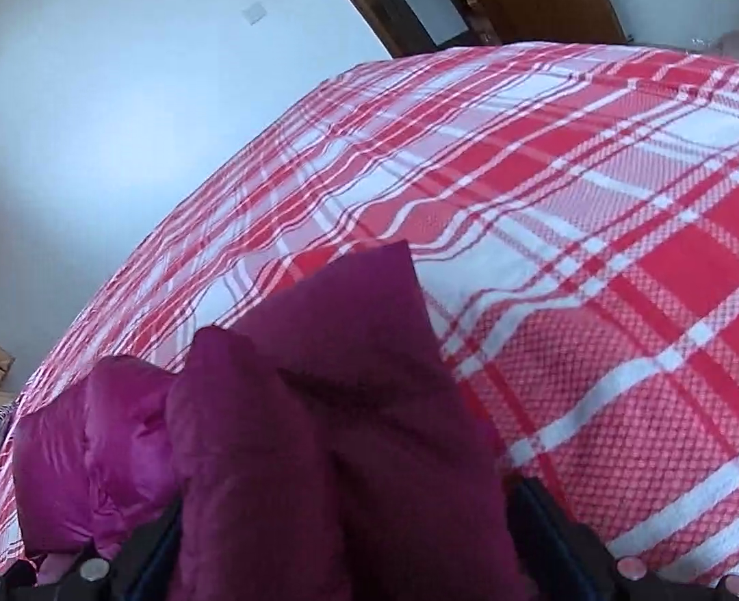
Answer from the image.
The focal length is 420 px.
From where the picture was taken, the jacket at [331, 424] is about 3.8in away.
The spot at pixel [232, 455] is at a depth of 3.1in.
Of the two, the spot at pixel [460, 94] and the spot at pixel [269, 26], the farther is the spot at pixel [269, 26].
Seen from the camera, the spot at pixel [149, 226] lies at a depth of 73.9in.
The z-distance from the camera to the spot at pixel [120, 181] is 69.0in.
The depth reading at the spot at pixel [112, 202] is 69.7in.
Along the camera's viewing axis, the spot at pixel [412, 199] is 9.7in out.
